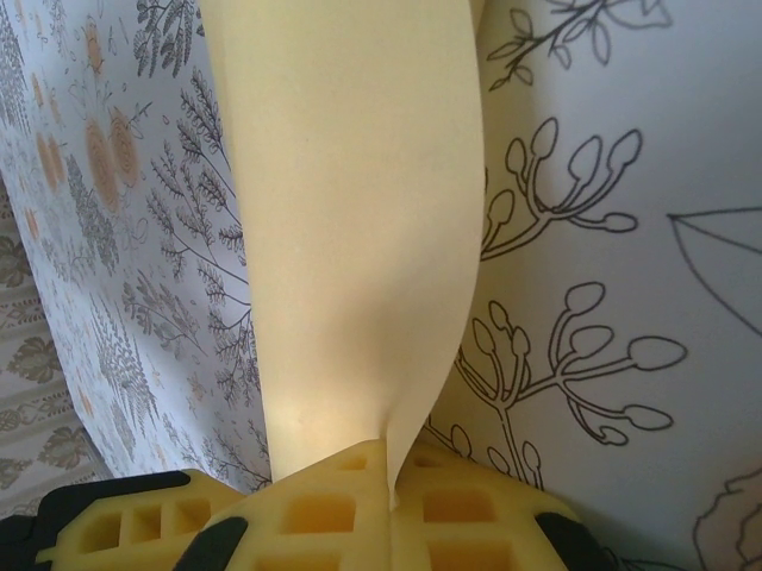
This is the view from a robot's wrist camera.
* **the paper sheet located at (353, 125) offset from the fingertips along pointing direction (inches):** 0.3
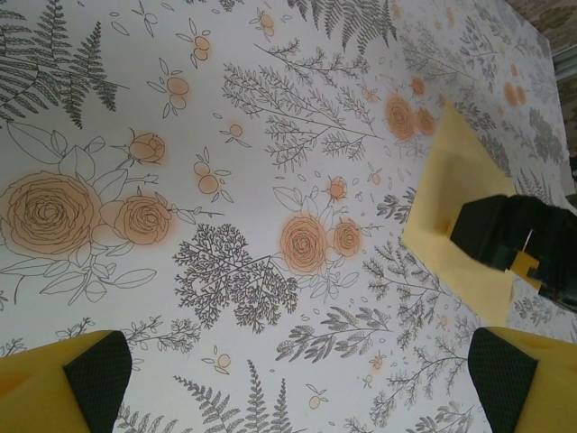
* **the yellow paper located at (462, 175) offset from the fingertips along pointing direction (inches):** 11.7
